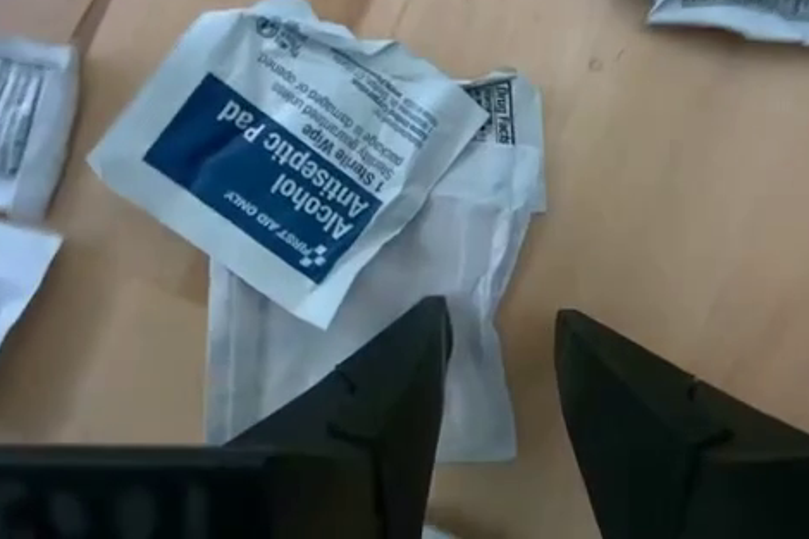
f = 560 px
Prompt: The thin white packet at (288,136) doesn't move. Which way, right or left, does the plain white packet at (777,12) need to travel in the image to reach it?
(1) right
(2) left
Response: 2

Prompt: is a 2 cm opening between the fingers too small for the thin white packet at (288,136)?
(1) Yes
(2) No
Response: 1

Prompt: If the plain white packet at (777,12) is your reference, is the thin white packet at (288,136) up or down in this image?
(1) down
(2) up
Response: 1

